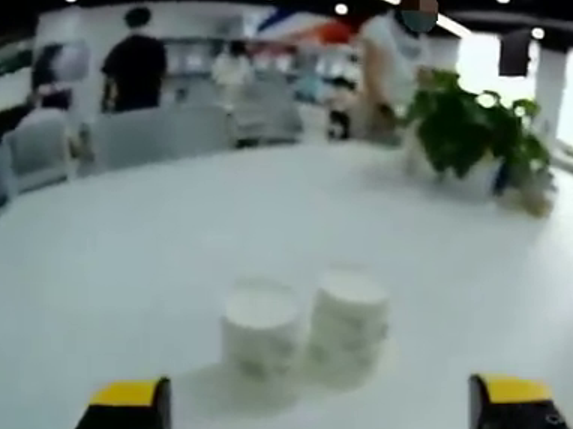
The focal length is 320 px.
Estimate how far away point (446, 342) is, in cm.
30.1
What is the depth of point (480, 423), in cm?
7.6
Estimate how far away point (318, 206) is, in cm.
61.9
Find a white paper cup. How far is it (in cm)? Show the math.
Position in the image: (260, 318)
Opposite edges: (222, 339), (296, 339)
Size in pixels = 296 − 222 = 74 px
Real size ≈ 5.0 cm
Distance from the camera = focal length × real size ÷ size in pixels = 320 × 5.0 ÷ 74 = 21.6 cm
